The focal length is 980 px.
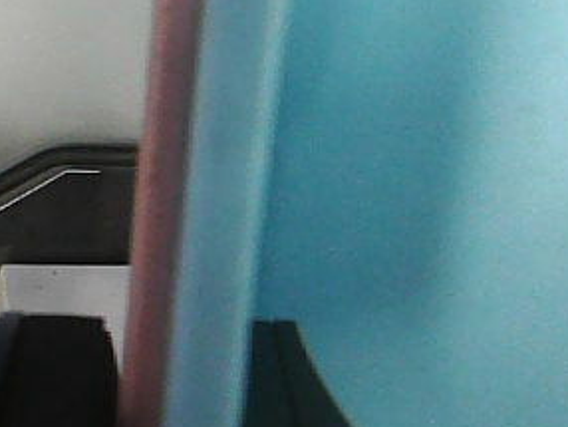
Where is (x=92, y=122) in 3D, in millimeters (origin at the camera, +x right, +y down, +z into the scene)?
(-196, -94, 990)

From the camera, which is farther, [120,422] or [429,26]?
[429,26]

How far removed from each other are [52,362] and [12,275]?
844 mm

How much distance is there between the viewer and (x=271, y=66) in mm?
91

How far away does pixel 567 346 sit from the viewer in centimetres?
17.4

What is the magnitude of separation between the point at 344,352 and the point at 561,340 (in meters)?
0.04

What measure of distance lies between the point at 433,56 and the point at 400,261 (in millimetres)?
33

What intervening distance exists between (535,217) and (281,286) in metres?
0.04

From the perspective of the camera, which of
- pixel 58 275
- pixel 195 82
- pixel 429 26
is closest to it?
pixel 195 82

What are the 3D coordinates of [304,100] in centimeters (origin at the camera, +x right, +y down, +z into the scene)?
(0.3, -1.8, 15.5)

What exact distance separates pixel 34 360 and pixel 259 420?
0.03m

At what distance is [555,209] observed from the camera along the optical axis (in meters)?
0.17

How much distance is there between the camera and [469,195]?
16.1 cm

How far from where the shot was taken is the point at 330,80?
0.15m

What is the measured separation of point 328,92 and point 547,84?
34 millimetres

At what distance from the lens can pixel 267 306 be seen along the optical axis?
161 millimetres

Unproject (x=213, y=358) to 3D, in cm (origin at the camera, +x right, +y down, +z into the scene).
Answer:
(-0.6, 1.3, 8.7)

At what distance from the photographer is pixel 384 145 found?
0.511ft

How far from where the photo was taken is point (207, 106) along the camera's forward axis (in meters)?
0.09

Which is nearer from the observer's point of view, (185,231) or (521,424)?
(185,231)

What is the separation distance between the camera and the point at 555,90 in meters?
0.16

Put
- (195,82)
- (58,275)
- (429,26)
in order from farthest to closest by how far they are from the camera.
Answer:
1. (58,275)
2. (429,26)
3. (195,82)
